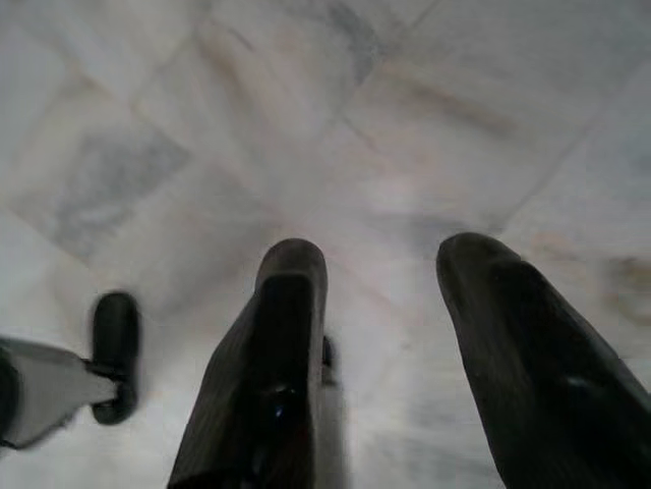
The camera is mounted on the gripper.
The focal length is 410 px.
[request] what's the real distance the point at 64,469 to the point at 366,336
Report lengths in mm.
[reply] 501 millimeters.
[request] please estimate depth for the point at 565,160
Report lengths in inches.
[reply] 25.3 inches.
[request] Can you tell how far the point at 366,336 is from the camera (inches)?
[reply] 24.4 inches.
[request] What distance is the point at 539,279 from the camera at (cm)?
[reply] 7.7 centimeters.
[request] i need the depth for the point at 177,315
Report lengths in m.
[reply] 0.635 meters.
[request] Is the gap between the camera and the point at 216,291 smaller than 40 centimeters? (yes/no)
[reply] No.
